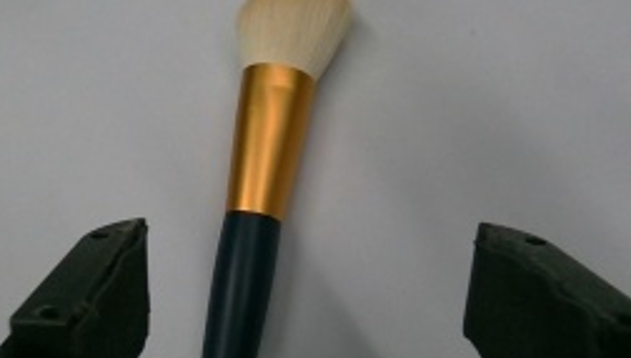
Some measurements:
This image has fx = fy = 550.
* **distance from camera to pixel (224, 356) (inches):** 5.6
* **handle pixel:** (231, 339)
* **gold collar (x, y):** (269, 141)
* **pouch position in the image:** no pouch in view
